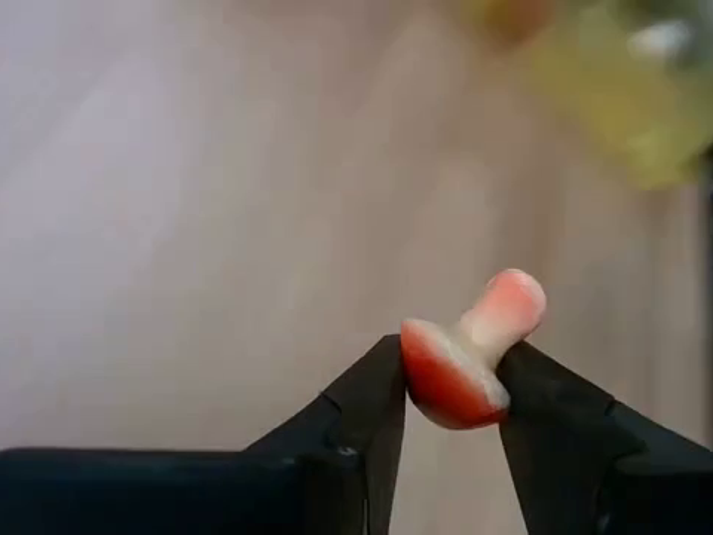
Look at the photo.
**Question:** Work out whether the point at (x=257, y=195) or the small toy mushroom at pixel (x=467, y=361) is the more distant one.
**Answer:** point at (x=257, y=195)

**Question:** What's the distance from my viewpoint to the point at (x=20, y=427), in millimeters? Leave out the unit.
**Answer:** 140

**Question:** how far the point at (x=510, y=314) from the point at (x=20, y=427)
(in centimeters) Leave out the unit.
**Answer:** 13.7

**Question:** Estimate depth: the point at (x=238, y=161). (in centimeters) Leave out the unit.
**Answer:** 19.4

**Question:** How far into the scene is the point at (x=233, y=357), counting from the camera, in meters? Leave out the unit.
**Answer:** 0.173

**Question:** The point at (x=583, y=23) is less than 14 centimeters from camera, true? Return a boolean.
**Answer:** False

